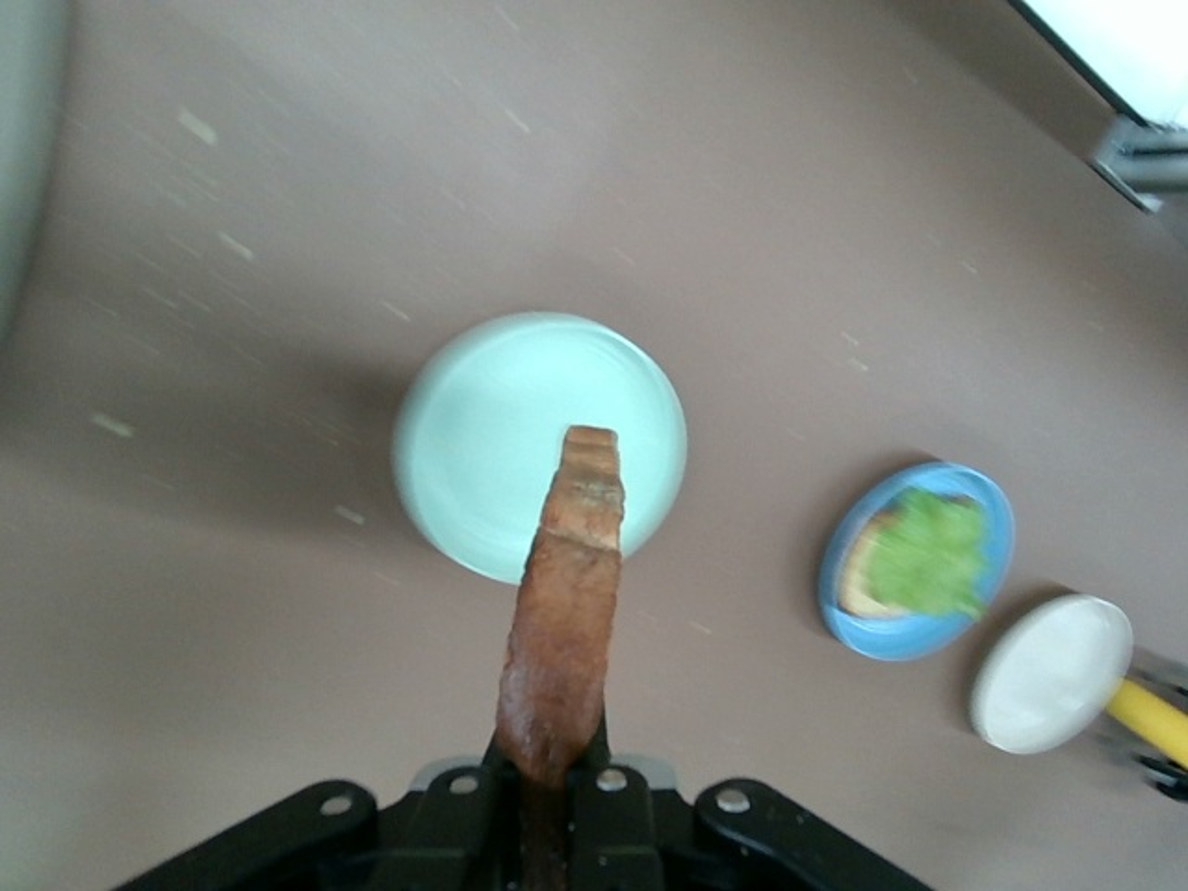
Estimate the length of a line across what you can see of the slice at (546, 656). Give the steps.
Real span ≈ 1.8 cm
Opposite edges: (507, 652), (605, 664)
Span in the image = √((605 - 507)² + (664 - 652)²) = 99 px
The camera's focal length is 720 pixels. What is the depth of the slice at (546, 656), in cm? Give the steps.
Depth = focal length · real span / span in the image = 720 · 1.8 / 99 = 13.1 cm
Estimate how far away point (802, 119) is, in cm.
50.3
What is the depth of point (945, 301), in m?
0.586
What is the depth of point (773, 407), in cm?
57.3
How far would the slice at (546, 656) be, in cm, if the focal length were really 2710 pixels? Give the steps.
Depth = focal length · real span / span in the image = 2710 · 1.8 / 99 = 49.3 cm
